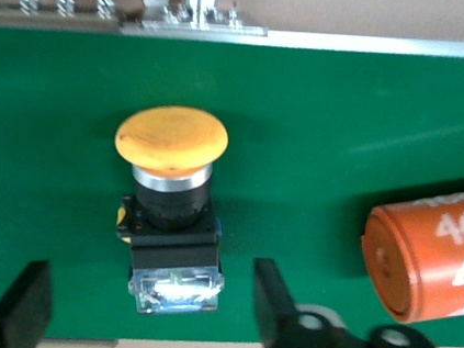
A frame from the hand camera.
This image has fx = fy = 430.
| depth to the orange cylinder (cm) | 15.6 |
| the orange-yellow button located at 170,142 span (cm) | 4.1 |
